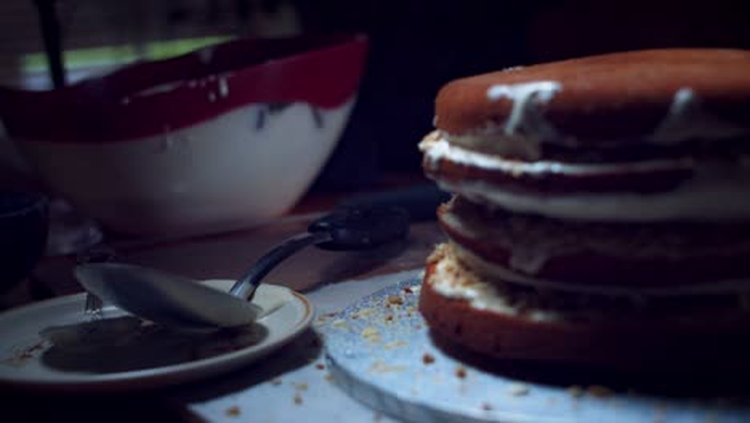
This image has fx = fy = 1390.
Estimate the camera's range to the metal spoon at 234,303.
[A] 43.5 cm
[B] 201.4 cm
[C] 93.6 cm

C

